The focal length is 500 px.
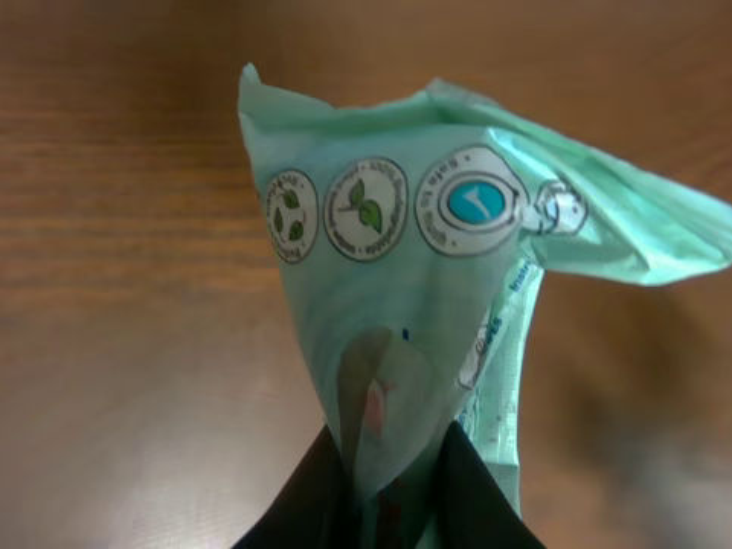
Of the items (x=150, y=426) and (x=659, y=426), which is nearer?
(x=150, y=426)

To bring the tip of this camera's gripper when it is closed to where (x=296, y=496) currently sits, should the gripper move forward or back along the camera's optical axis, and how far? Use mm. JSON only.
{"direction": "back", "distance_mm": 29}

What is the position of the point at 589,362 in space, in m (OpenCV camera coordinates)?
(0.179, 0.070, 0.391)

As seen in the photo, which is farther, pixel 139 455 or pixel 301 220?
pixel 139 455

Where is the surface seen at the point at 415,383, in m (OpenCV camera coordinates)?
(0.008, 0.018, 0.081)

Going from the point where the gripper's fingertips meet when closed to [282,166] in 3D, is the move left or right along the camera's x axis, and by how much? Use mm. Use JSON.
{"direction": "left", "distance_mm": 18}

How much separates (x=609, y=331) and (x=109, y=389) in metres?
0.364

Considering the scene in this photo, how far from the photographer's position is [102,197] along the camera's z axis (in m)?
0.278

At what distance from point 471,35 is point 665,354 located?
31.4cm

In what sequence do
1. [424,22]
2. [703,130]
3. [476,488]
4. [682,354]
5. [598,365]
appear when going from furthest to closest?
[703,130] → [682,354] → [598,365] → [424,22] → [476,488]

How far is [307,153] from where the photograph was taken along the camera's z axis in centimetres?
9.6

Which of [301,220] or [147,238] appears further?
[147,238]

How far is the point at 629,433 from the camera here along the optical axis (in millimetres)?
401

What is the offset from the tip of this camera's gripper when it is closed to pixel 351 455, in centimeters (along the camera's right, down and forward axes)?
(-0.4, -0.5, -1.6)

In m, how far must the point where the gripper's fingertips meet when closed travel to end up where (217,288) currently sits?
0.221

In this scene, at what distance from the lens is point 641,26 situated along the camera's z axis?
0.443 meters

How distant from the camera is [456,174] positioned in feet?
0.281

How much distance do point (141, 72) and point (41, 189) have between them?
0.284 feet

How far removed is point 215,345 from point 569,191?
0.241 metres

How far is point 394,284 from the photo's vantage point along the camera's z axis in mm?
85

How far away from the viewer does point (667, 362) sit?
42.2 cm

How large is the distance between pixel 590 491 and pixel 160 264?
1.170ft

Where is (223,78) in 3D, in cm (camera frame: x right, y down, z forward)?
(-8.7, -12.0, 30.6)

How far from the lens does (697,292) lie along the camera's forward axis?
0.442 metres

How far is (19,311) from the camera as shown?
26.0cm

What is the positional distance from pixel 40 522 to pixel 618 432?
15.71 inches

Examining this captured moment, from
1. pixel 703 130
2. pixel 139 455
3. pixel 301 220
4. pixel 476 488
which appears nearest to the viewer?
pixel 476 488
